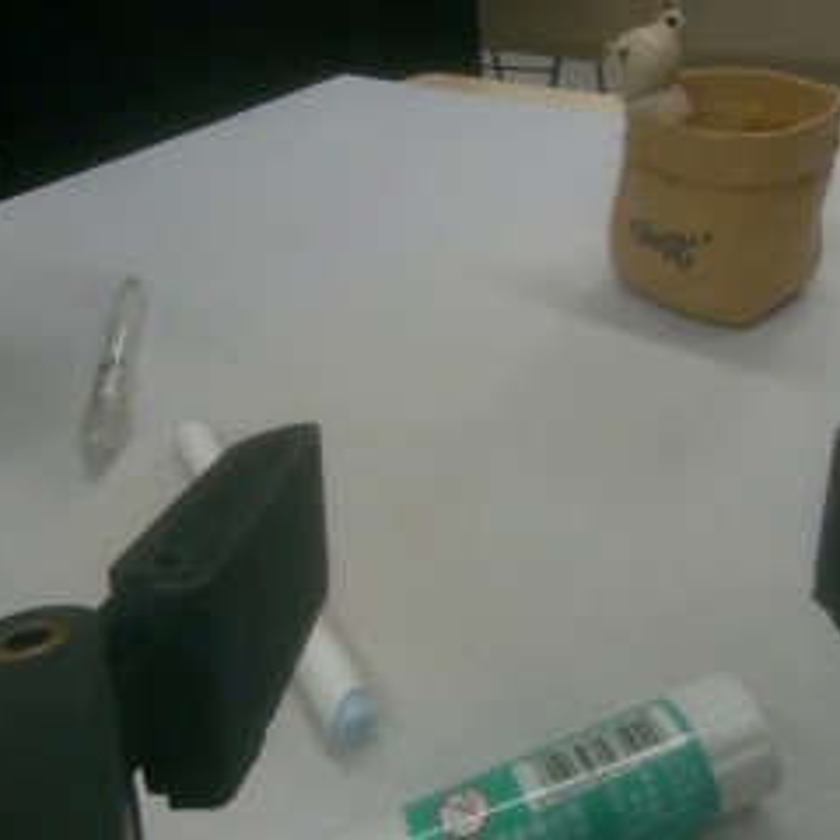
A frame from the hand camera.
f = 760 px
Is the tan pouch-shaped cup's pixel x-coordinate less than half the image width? No.
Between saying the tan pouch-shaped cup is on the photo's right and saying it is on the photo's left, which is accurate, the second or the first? The first.
